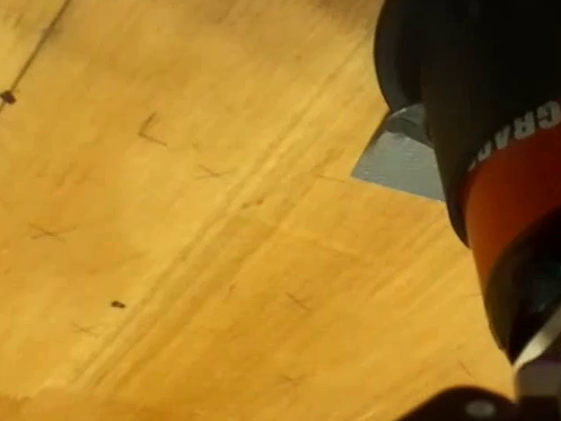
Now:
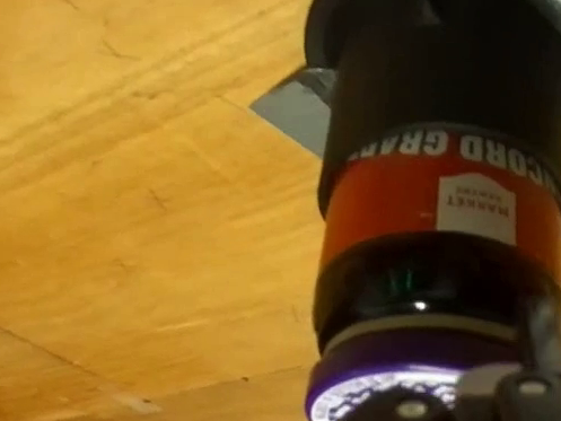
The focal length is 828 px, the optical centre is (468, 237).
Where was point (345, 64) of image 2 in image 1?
[428, 91]
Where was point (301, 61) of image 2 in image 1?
[384, 109]
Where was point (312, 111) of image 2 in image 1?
[410, 154]
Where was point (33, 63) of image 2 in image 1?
[146, 213]
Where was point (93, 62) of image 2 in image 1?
[197, 190]
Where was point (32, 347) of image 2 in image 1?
out of view
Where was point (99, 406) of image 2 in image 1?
out of view
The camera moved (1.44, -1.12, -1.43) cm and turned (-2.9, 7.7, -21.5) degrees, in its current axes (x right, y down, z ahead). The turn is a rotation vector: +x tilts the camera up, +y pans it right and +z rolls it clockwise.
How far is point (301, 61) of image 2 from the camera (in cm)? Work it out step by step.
Match in image 1: (384, 109)
Lens distortion: small
With the camera's turn undone = (384, 109) rotated by (2.9, -7.7, 21.5) degrees = (333, 20)
Disparity in y = 20 − 61 = -41 px
Pixels from centre = 20 − 237 = -217 px
Depth = (focal length × move down − pixels from centre × move ahead) ÷ disparity = (828 × (-1.12) − (-217) × (-1.43)) ÷ (-41) = (-927.36 − 310.31) ÷ (-41) = -1237.67 ÷ (-41) = 30.2 cm
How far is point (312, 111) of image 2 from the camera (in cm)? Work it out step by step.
Match in image 1: (410, 154)
Lens distortion: small
With the camera's turn undone = (410, 154) rotated by (2.9, -7.7, 21.5) degrees = (342, 74)
Disparity in y = 74 − 111 = -37 px
Pixels from centre = 74 − 237 = -163 px
Depth = (focal length × move down − pixels from centre × move ahead) ÷ disparity = (828 × (-1.12) − (-163) × (-1.43)) ÷ (-37) = (-927.36 − 233.09) ÷ (-37) = -1160.45 ÷ (-37) = 31.4 cm
